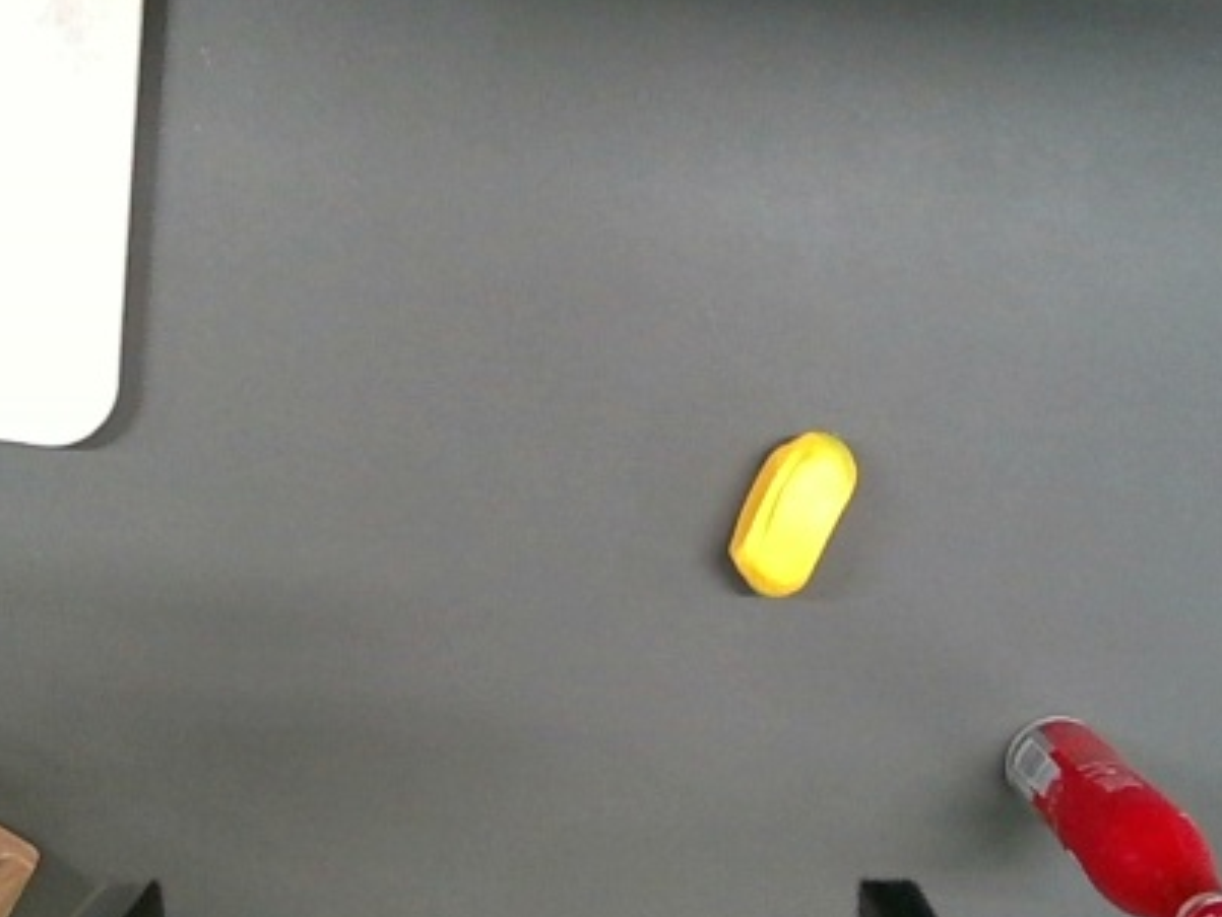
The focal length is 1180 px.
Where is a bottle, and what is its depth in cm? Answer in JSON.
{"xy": [1144, 851], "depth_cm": 49.4}
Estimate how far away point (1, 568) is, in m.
0.605
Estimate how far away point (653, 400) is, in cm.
59.3
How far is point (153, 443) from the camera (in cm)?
59.4
